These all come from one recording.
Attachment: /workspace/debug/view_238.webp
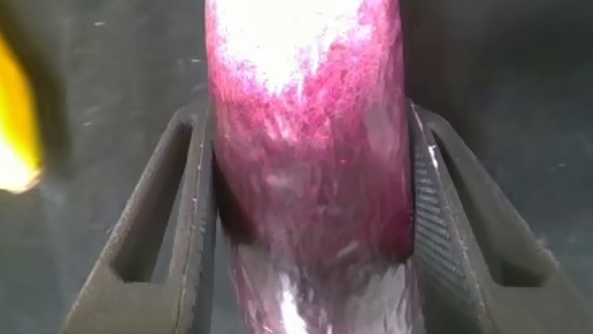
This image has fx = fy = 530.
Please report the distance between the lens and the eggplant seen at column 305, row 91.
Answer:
9.2 cm
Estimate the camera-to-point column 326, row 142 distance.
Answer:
9.6 cm
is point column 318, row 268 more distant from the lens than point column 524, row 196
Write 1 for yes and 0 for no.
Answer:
0
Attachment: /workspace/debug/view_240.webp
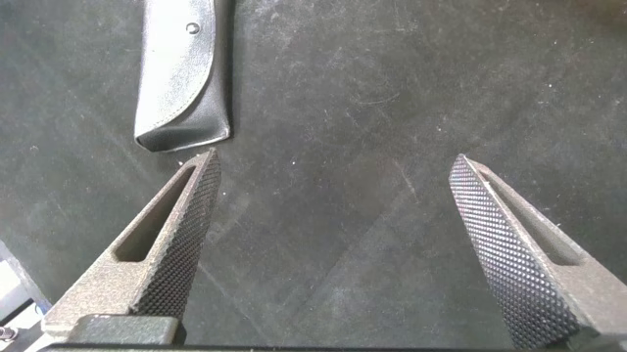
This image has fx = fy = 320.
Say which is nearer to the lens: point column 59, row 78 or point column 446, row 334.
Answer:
Point column 446, row 334
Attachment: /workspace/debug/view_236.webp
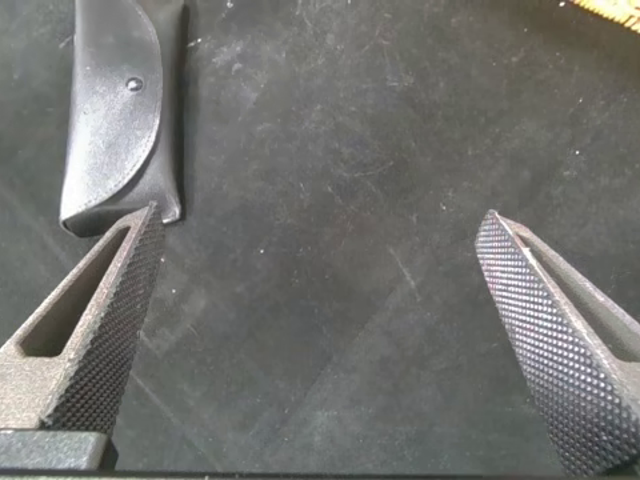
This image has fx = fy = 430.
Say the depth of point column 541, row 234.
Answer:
23.9 cm
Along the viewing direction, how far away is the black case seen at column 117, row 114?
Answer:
25.7 cm
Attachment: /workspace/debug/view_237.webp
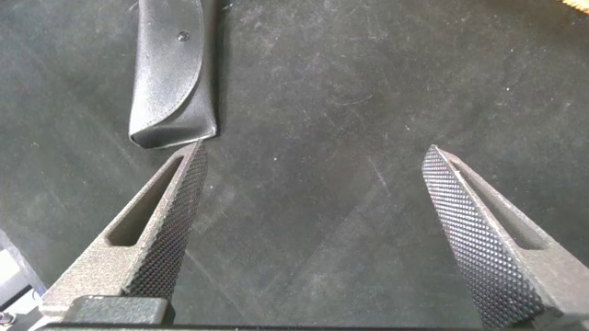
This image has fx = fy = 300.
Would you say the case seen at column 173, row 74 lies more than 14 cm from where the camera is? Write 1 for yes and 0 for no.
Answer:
1
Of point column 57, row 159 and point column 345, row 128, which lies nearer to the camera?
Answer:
Point column 345, row 128
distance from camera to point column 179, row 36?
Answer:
25.2 cm
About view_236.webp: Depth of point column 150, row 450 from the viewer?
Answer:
24.5 cm
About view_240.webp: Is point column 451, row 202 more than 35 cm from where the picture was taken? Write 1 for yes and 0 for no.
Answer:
0
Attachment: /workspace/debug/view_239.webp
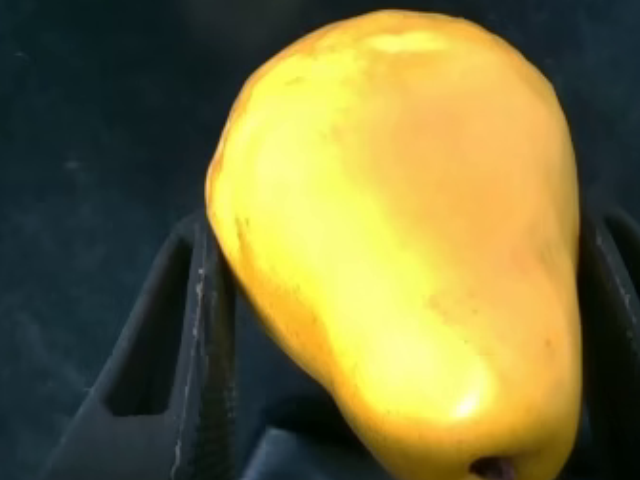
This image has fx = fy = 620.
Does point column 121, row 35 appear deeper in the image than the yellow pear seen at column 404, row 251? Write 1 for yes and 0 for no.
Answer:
1
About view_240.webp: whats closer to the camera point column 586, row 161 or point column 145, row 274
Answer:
Point column 145, row 274
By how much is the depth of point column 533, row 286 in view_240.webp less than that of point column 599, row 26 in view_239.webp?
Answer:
8.9 cm
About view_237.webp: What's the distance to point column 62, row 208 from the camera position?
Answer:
29.0 cm
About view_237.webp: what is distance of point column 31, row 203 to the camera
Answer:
30.0 cm
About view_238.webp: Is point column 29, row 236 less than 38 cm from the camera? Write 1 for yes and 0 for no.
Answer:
1
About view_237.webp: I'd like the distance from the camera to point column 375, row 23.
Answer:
24.7 cm
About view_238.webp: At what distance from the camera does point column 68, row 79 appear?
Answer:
13.0 cm
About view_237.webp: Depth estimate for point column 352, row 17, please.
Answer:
25.2 cm
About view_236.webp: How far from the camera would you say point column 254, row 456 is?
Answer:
23.6 cm
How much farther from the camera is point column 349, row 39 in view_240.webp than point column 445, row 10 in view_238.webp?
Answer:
12.1 cm
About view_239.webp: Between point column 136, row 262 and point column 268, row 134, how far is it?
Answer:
6.7 cm
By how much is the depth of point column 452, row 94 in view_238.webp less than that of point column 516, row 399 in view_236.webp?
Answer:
8.9 cm
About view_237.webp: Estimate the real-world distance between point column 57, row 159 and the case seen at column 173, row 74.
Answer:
16.4 cm
